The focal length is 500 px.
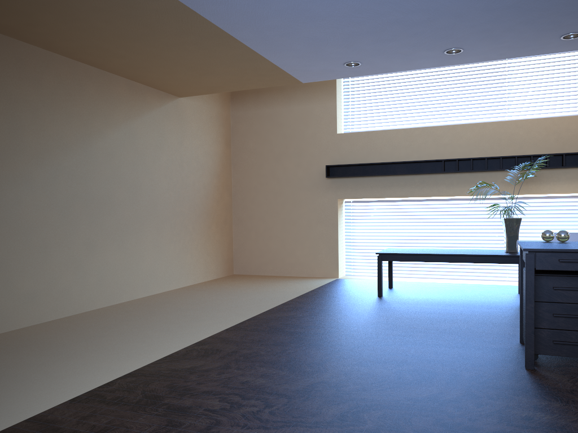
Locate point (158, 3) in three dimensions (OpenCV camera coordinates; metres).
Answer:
(-1.14, -1.98, 4.38)

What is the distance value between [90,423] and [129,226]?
4.31 metres

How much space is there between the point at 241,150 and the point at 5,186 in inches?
192

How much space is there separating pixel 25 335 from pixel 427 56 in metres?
5.41

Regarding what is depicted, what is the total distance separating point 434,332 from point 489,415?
1956 mm

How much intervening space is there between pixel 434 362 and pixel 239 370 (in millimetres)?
1501

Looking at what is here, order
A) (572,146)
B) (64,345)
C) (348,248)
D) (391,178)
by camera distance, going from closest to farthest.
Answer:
1. (64,345)
2. (572,146)
3. (391,178)
4. (348,248)

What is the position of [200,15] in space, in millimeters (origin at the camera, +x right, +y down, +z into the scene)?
(-829, -1998, 4664)

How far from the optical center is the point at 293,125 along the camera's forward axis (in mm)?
9032

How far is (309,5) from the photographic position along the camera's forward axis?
448 centimetres

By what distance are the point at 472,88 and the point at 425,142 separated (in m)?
1.19

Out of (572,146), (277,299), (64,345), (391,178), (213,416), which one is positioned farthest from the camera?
(391,178)

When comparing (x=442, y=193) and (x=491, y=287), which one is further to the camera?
(x=442, y=193)

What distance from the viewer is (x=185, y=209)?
8.09 metres

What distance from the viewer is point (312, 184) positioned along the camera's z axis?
29.3ft

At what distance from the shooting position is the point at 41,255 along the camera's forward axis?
5512 mm

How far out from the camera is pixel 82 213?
6059 mm

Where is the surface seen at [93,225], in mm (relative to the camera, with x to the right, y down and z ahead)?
(-2431, -48, 6238)

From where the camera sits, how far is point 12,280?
5.18 m

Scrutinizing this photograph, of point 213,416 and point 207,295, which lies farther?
point 207,295

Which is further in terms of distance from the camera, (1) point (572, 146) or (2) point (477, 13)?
(1) point (572, 146)

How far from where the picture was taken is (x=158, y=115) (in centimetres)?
745

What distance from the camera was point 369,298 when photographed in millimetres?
6725
